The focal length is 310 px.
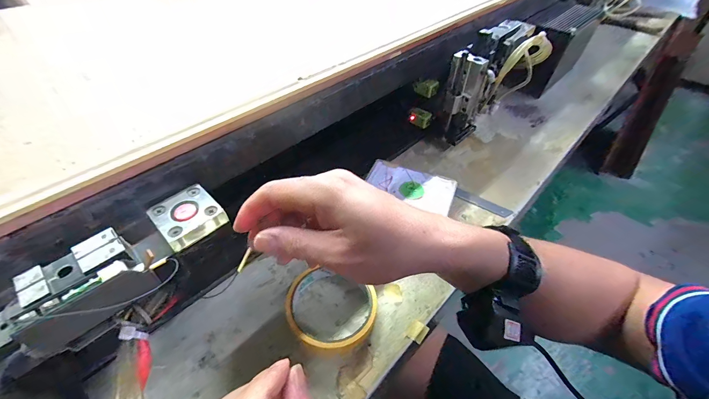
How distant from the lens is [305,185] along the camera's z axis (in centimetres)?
21.3

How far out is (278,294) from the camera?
1.099 ft

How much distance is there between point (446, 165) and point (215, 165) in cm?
34.2

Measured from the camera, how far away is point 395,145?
503 mm

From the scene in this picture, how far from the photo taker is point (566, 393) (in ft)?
2.757

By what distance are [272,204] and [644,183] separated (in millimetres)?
1732

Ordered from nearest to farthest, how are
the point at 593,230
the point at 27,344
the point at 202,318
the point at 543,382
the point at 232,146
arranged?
1. the point at 27,344
2. the point at 232,146
3. the point at 202,318
4. the point at 543,382
5. the point at 593,230

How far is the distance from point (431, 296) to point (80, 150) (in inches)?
12.95

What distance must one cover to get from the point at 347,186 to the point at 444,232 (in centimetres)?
7.8

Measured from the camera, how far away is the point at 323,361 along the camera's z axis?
289 mm

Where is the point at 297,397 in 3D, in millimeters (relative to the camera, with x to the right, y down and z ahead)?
(-35, 122, 193)

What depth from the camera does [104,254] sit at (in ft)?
0.596

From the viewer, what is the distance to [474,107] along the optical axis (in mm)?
440

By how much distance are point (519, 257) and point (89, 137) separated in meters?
0.343

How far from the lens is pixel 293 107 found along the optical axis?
29.1cm

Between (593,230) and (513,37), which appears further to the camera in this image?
(593,230)

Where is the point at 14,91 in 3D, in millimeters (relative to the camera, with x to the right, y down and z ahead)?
(-305, -97, 280)

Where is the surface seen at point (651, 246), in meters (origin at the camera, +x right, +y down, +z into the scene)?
(1.120, 0.175, 1.177)

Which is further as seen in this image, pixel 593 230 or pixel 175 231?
pixel 593 230

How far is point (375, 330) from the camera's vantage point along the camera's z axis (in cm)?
31.1

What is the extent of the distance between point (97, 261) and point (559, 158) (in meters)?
0.574

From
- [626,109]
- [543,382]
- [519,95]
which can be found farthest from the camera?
[626,109]
